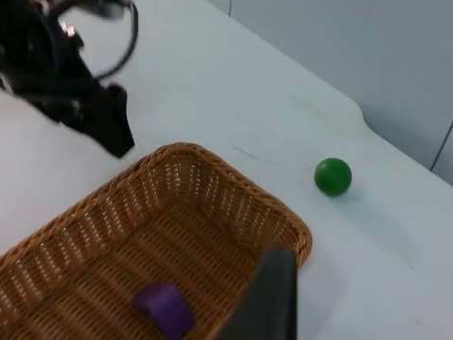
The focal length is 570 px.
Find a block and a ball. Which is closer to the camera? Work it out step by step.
Block: at (164, 308), depth: about 51.4 cm
Ball: at (332, 176), depth: about 66.8 cm
Comparison: 51.4 < 66.8
Answer: block
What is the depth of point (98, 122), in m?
0.499
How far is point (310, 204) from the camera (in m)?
0.671
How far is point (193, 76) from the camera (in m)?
0.812
